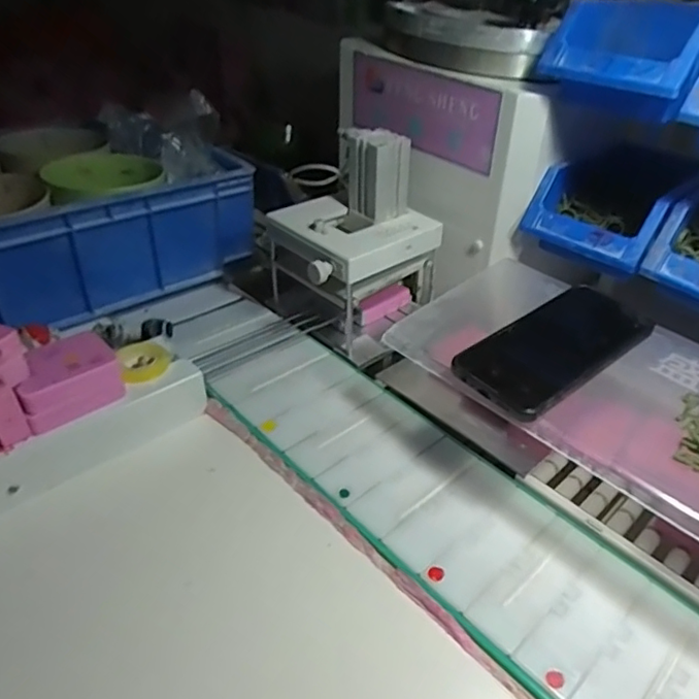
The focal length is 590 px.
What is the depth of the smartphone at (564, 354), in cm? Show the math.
Opposite edges: (482, 396), (615, 300)
Real size across the view: about 12.5 cm
Size in pixels = sqrt((615 - 482)^2 + (396 - 300)^2) = 164 px
Depth = focal length * real size / size in pixels = 590 * 12.5 / 164 = 45.0 cm
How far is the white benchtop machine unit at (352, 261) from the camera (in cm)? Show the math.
Opposite edges: (355, 128), (356, 365)
Real size across the view: about 23.9 cm
Size in pixels = sqrt((356 - 355)^2 + (365 - 128)^2) = 237 px
Depth = focal length * real size / size in pixels = 590 * 23.9 / 237 = 59.5 cm
